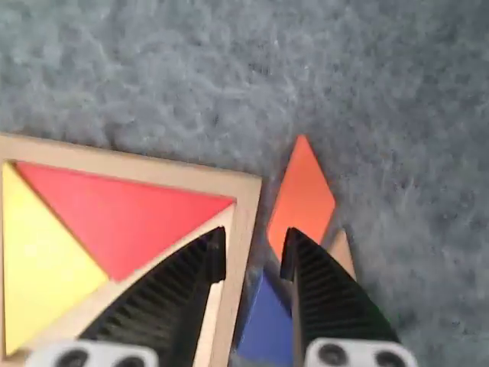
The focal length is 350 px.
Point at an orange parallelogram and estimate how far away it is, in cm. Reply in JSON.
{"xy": [303, 191], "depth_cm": 16.2}
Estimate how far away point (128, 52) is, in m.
0.150
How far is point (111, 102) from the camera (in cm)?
15.5
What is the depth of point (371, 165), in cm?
16.3
